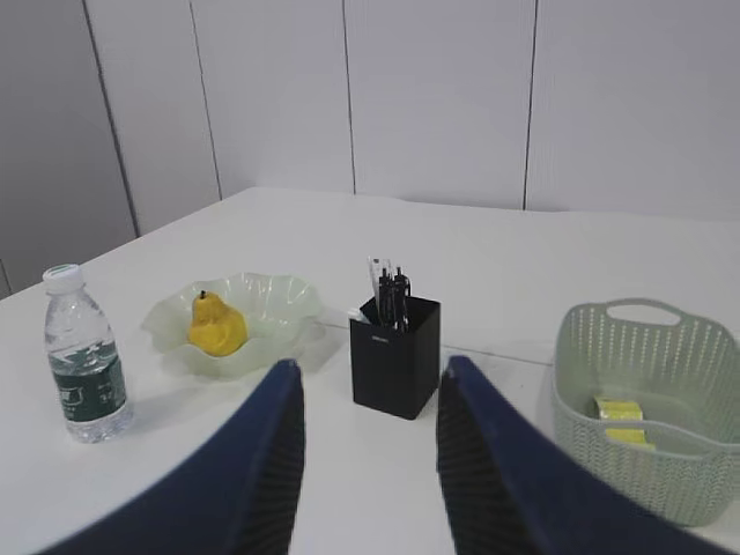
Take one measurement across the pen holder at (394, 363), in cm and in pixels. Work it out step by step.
Actual span ~ 9.3 cm
Opposite edges: (352, 358), (438, 358)
Span in pixels = 438 - 352 = 86 px
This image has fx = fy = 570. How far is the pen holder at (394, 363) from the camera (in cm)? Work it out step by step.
Distance = focal length * actual span / span in pixels = 570 * 9.3 / 86 = 61.6 cm
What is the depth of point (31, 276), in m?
1.509
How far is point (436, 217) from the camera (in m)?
1.188
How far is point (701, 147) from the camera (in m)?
1.025
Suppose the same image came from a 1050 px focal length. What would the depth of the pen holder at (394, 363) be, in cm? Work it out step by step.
Distance = focal length * actual span / span in pixels = 1050 * 9.3 / 86 = 113.5 cm
